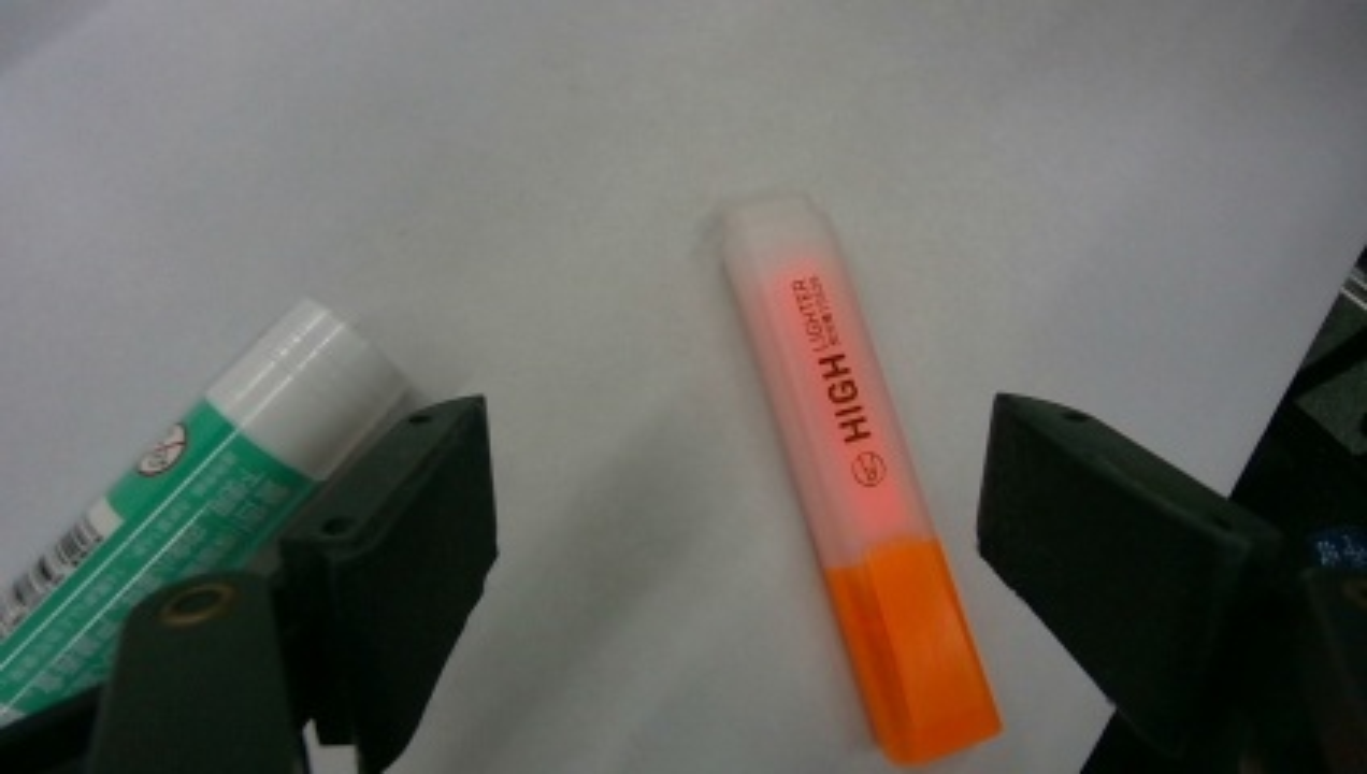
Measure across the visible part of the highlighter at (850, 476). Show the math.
Real size ≈ 2.4 cm
Endpoints: (798, 494), (908, 457)
Size in the image = √((908 - 798)² + (494 - 457)²) = 116 px
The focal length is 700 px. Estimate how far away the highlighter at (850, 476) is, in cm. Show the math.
Depth = focal length × real size / size in the image = 700 × 2.4 / 116 = 14.5 cm
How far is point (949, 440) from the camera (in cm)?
16.3
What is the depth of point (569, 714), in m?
0.137
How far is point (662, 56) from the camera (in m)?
0.178
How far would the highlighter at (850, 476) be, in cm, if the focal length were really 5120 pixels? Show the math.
Depth = focal length × real size / size in the image = 5120 × 2.4 / 116 = 105.9 cm
